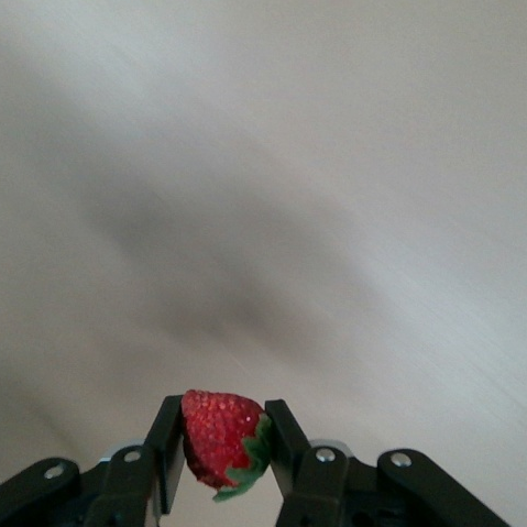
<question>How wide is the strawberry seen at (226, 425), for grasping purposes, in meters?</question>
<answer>Roughly 0.028 m</answer>
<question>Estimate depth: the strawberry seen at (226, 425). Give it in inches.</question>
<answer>Roughly 5.3 in</answer>
